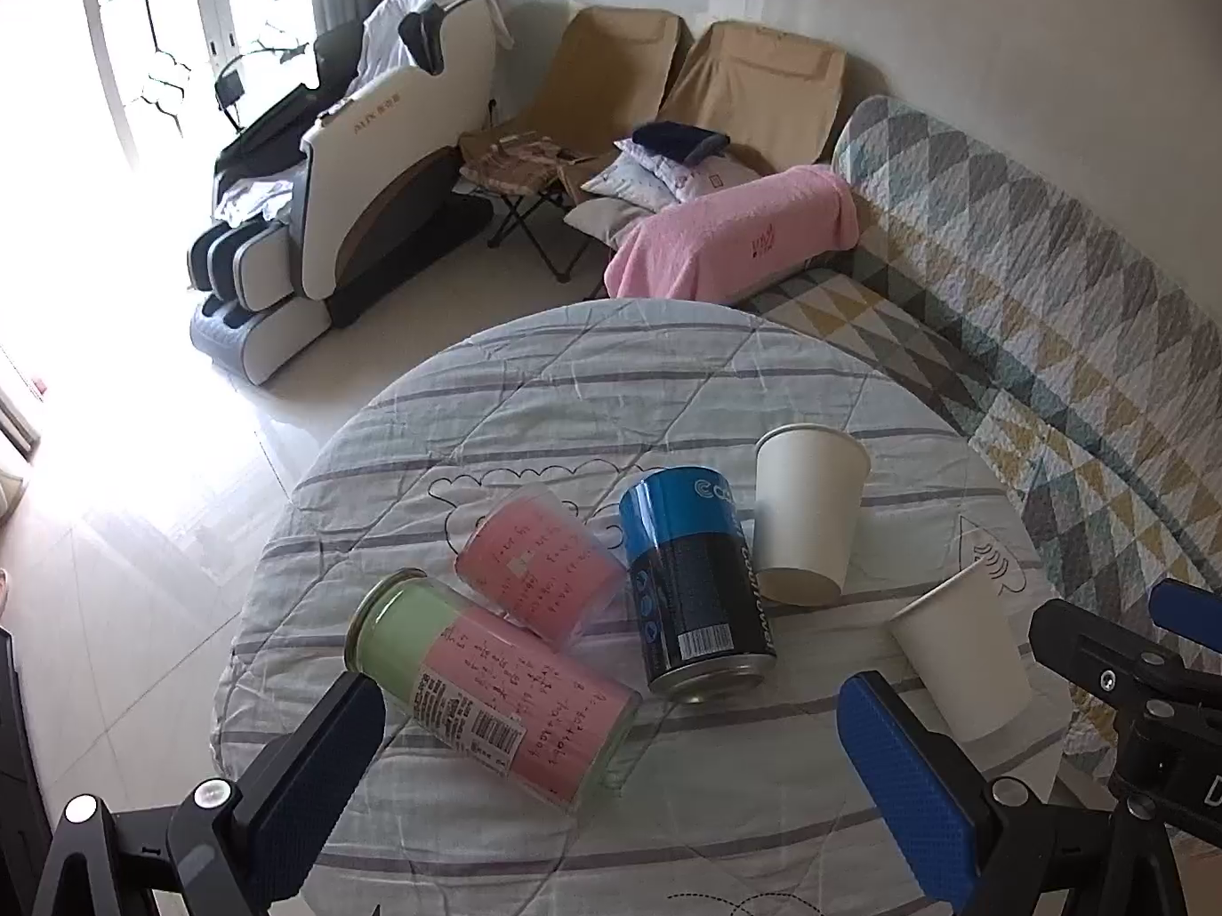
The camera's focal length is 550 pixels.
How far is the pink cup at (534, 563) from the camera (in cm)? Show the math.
Physical span ≈ 7.2 cm
Opposite edges: (488, 517), (591, 619)
Span in the image = sqrt((591 - 488)^2 + (619 - 517)^2) = 145 px
Depth = focal length * physical span / span in the image = 550 * 7.2 / 145 = 27.3 cm
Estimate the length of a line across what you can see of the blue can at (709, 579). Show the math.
Physical span ≈ 6.0 cm
Opposite edges: (633, 596), (752, 570)
Span in the image = sqrt((752 - 633)^2 + (596 - 570)^2) = 122 px
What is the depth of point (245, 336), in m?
1.296
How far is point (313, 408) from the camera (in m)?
1.399
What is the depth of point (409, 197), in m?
1.455
